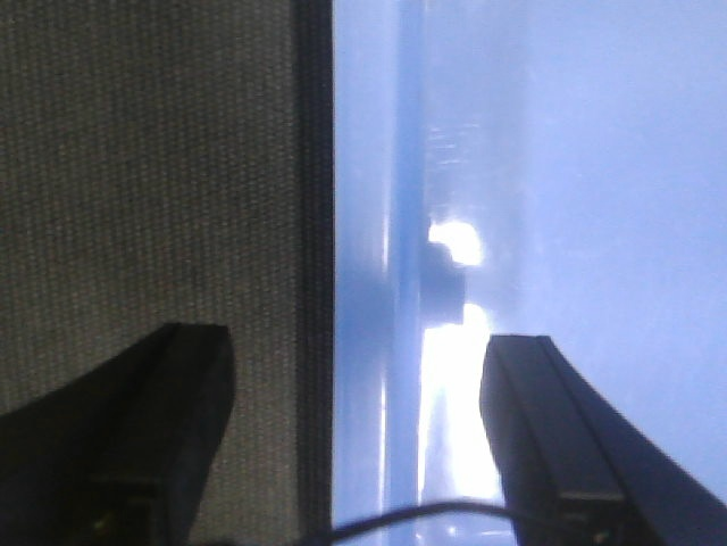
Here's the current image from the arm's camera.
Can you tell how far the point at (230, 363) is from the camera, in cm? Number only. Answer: 11.4
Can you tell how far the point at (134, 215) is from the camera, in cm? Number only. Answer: 18.7
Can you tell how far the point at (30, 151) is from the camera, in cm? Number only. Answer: 18.4
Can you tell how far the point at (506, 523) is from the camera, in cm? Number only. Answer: 20.4
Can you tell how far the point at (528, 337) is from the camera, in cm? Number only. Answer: 11.1
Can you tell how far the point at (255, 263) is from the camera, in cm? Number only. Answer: 18.8
